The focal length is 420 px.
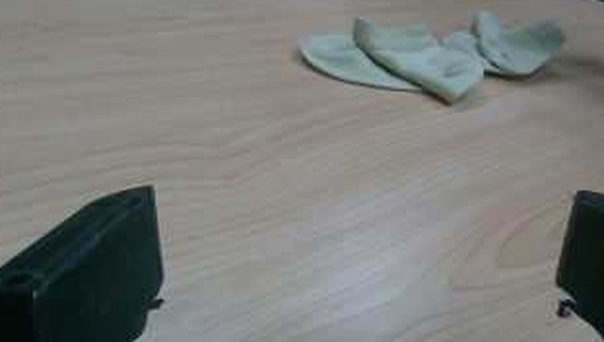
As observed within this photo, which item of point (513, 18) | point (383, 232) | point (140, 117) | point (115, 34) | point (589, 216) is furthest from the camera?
point (513, 18)

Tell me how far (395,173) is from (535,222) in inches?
2.84

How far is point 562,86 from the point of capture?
333 mm

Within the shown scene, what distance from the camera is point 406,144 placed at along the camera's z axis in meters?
0.239

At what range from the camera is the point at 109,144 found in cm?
20.6

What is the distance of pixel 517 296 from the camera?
16.4 centimetres

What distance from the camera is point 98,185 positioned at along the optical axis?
0.603ft

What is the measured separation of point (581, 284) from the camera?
3.20 inches

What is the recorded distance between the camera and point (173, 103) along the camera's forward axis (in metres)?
0.239

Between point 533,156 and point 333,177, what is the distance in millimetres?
130

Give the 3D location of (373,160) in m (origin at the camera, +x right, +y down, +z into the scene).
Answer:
(0.038, -0.006, 0.223)

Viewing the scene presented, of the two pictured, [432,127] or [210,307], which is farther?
[432,127]

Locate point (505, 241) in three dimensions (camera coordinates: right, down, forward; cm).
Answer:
(9.4, 3.3, 18.8)

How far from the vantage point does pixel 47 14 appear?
0.306 metres

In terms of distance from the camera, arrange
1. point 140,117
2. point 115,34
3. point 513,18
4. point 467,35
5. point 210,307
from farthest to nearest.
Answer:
1. point 513,18
2. point 467,35
3. point 115,34
4. point 140,117
5. point 210,307

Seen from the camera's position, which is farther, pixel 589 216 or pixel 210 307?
pixel 210 307

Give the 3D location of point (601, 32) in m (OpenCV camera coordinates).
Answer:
(0.337, -0.157, 0.464)

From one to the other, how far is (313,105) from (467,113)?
0.341 feet

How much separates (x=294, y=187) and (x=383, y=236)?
1.87 inches

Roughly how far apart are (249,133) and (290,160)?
0.030m

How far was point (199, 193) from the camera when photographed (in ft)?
0.616

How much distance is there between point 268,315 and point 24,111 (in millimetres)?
167
